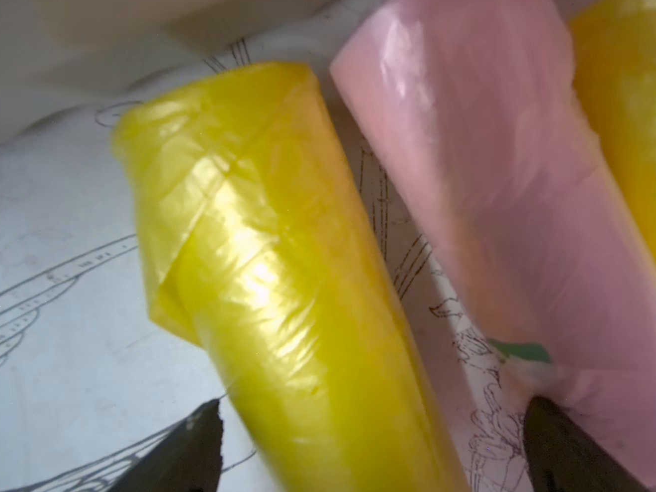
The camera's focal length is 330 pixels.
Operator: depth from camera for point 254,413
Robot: Maybe 3.1 inches.
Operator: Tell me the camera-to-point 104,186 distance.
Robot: Depth: 4.5 inches.
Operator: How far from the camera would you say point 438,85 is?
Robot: Around 2.6 inches.
